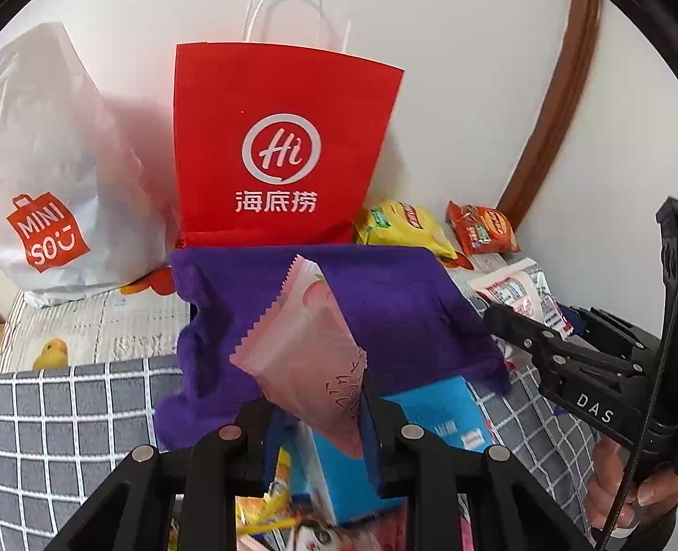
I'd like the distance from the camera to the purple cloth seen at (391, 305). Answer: 15 inches.
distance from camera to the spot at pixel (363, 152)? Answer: 13 inches.
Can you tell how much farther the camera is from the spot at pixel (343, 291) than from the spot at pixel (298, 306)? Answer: 11 inches.
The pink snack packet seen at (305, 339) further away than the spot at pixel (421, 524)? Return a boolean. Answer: True
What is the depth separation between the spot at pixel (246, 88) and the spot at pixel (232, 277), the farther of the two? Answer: 4 inches.
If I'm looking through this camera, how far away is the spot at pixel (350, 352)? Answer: 4 inches.
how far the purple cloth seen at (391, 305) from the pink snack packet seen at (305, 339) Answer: 12 inches.
